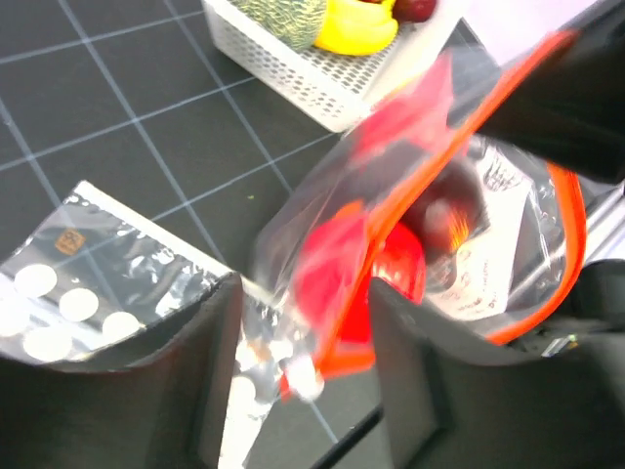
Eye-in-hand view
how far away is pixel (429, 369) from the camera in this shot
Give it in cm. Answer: Roughly 7.8 cm from the viewpoint.
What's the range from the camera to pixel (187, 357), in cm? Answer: The depth is 8.1 cm.
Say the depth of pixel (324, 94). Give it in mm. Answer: About 417 mm.
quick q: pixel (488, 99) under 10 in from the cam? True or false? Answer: True.
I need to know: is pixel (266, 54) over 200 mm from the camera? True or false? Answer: True.
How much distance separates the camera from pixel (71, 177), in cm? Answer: Pixel (71, 177) sits about 37.0 cm away.
